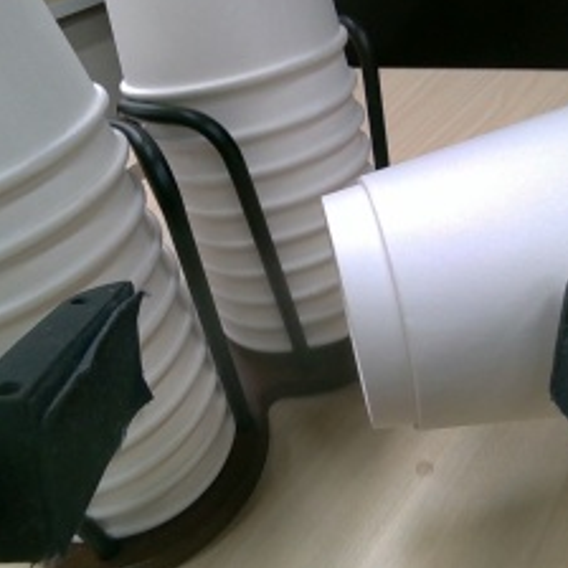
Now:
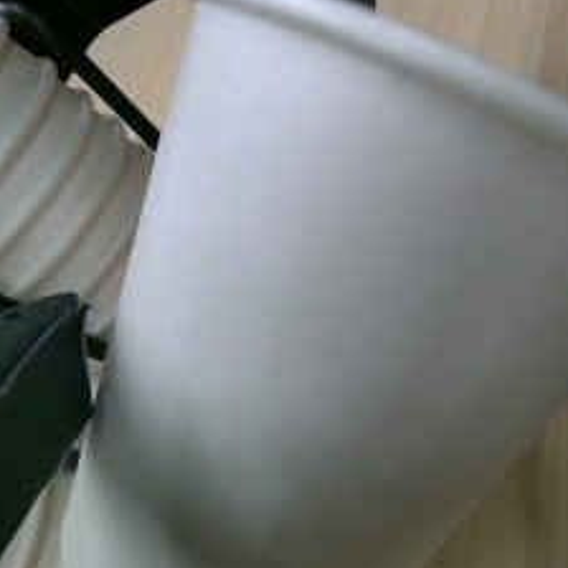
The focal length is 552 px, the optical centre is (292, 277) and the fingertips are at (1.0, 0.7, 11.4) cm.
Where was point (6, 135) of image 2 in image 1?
[315, 104]
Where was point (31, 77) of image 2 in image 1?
[342, 79]
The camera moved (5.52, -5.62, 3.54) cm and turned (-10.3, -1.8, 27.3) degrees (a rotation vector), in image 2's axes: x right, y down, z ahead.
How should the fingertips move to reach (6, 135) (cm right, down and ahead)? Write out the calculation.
Match in image 1: (315, 104)
Lens distortion: small
Corrected for the turn = (315, 104) rotated by (10.3, 1.8, -27.3) degrees = (222, -3)
Parallax in x = 222 - 6 = 216 px
Pixels from centre = 222 - 292 = -70 px
Depth = (focal length · move right - pixels from centre · move ahead) / parallax = (552 · 5.52 - (-70) · 3.54) / 216 = (3047.04 - (-247.8)) / 216 = 3294.84 / 216 = 15.3 cm
Right of the camera = (x - centre x) · depth / focal length = (6 - 292) · 15.3 / 552 = -7.9 cm
Down from the camera = (y - centre y) · depth / focal length = (135 - 277) · 15.3 / 552 = -3.9 cm
From the fingertips = (right, down, depth) - fingertips = (-7.9, -3.9, 15.3) - (1.0, 0.7, 11.4) = (-8.9, -4.6, 3.9) cm
Between the fingers? no
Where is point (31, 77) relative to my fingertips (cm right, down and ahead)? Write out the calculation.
Match in image 1: (342, 79)
Lens distortion: small
Corrected for the turn = (342, 79) rotated by (10.3, 1.8, -27.3) degrees = (234, -44)
Parallax in x = 234 - 31 = 203 px
Pixels from centre = 234 - 292 = -58 px
Depth = (focal length · move right - pixels from centre · move ahead) / parallax = (552 · 5.52 - (-58) · 3.54) / 203 = (3047.04 - (-205.32)) / 203 = 3252.36 / 203 = 16.0 cm
Right of the camera = (x - centre x) · depth / focal length = (31 - 292) · 16.0 / 552 = -7.6 cm
Down from the camera = (y - centre y) · depth / focal length = (77 - 277) · 16.0 / 552 = -5.8 cm
From the fingertips = (right, down, depth) - fingertips = (-7.6, -5.8, 16.0) - (1.0, 0.7, 11.4) = (-8.6, -6.5, 4.6) cm
Between the fingers? no
